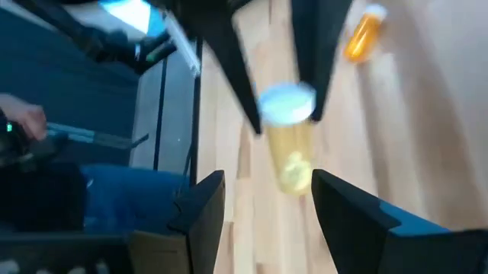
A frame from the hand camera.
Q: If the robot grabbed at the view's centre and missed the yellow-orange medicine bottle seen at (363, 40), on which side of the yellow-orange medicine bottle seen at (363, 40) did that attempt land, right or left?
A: left
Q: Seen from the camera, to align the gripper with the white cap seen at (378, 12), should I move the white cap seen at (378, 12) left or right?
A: left
